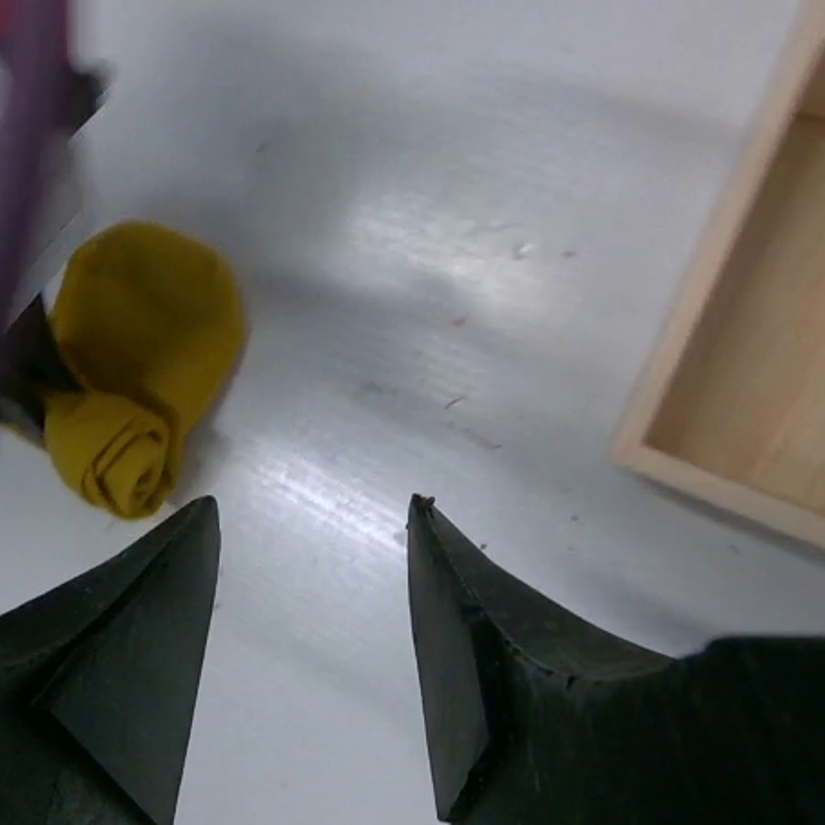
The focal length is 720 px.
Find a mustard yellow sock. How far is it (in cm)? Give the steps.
Location: (145, 316)
Edge pixels: (67, 483), (188, 237)
Size in the image = √((188 - 67)² + (483 - 237)²) = 274 px
True size ≈ 10.3 cm
Depth = focal length · true size / size in the image = 720 · 10.3 / 274 = 27.1 cm
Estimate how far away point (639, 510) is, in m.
0.224
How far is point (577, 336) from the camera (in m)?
0.231
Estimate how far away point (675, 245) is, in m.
0.219
